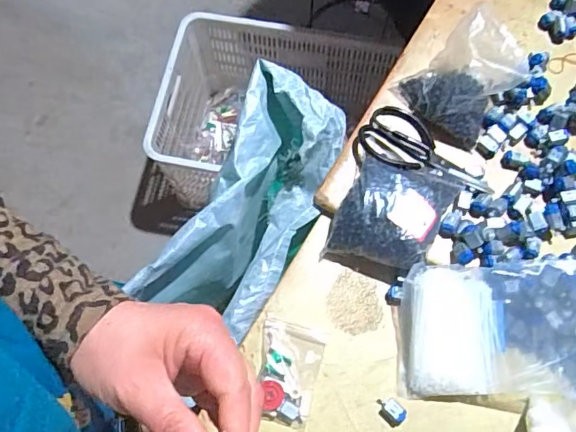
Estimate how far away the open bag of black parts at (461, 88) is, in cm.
68.1
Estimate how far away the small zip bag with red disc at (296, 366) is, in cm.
60.9
